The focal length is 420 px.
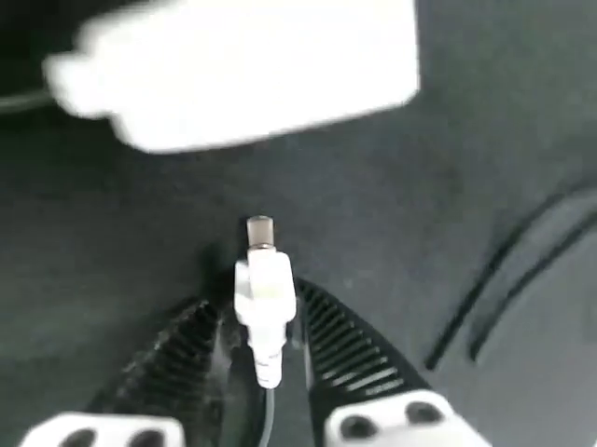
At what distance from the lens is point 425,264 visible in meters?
0.15

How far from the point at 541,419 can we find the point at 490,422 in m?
0.07

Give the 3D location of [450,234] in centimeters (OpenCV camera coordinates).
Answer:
(5.6, 0.5, 15.0)

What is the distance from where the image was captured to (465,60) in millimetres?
118

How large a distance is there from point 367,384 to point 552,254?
0.15 meters

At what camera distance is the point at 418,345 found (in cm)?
17.4

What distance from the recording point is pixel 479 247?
0.532 ft

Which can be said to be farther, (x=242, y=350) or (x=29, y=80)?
(x=242, y=350)

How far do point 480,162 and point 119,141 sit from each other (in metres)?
0.11

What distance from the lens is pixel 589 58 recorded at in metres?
0.14

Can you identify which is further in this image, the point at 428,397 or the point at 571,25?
the point at 571,25

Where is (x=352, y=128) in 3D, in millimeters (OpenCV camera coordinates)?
(15, -24, 111)

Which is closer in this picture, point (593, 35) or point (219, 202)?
point (219, 202)

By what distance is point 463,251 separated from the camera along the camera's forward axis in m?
0.16

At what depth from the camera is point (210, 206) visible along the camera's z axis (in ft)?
0.33

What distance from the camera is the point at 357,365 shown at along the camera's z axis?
3.57 inches

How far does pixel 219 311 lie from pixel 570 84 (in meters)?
0.14

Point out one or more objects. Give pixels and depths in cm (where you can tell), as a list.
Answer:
- small white plug [263,280]: 10.6 cm
- larger white block [243,75]
